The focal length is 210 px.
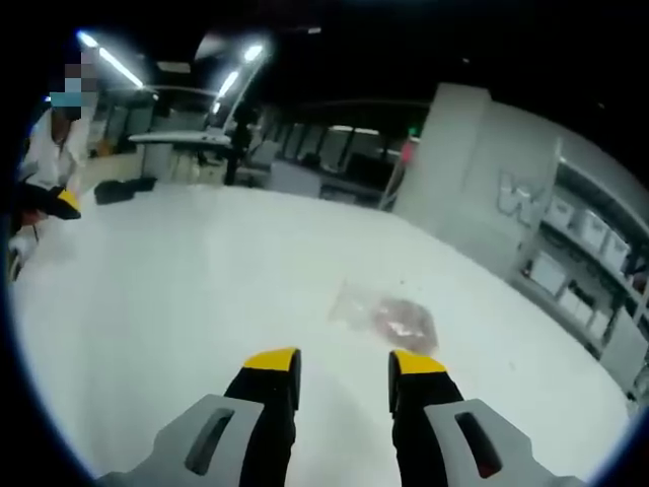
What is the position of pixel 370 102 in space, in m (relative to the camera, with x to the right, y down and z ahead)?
(0.578, -2.566, 3.079)

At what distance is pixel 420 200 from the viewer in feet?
8.04

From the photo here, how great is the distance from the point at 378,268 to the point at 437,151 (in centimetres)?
252.6

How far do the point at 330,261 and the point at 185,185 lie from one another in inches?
18.09

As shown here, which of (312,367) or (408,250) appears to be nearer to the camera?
(312,367)

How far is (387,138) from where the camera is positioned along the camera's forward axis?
2.96 metres

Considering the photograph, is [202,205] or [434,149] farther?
[434,149]

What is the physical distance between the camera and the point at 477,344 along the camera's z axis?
24.3cm

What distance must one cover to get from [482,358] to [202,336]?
1.057ft

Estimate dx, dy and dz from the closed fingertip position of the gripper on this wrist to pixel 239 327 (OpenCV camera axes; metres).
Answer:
(-0.095, 0.011, 0.035)

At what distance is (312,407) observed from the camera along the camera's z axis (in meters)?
0.12

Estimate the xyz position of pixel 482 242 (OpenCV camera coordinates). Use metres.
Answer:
(1.578, -0.080, 1.965)

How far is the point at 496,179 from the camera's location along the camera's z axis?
1810mm

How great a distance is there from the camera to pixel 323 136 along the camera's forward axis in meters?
3.76

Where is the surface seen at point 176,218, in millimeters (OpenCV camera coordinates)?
(-269, -53, 285)

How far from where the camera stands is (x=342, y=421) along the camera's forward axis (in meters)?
0.11

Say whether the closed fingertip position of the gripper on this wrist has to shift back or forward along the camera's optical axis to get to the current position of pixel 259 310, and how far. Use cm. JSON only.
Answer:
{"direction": "forward", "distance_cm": 6.2}

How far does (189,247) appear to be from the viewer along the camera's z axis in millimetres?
234

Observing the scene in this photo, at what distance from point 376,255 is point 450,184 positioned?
2283 millimetres

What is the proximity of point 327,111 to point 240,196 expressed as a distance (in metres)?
4.07

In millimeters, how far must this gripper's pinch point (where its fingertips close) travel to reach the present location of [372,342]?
87

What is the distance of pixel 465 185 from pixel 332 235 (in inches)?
90.44

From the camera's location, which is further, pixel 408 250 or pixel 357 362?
pixel 408 250

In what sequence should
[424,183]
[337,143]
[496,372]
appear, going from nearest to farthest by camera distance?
[496,372]
[424,183]
[337,143]

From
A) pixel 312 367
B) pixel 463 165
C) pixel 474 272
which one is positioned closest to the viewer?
pixel 312 367

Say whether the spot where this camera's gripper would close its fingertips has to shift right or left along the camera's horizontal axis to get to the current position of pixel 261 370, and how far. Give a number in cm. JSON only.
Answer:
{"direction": "left", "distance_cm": 4.4}

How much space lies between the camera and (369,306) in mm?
260
